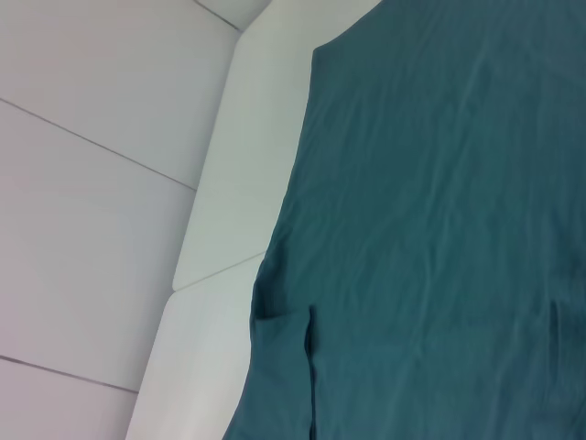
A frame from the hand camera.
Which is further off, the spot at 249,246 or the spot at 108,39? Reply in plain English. That would be the spot at 108,39.
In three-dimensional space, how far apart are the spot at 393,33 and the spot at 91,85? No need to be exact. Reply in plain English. The distance is about 599mm.
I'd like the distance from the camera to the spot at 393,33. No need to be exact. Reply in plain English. Looks like 656mm.
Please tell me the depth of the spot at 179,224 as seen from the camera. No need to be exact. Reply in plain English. Somewhere near 1040mm.
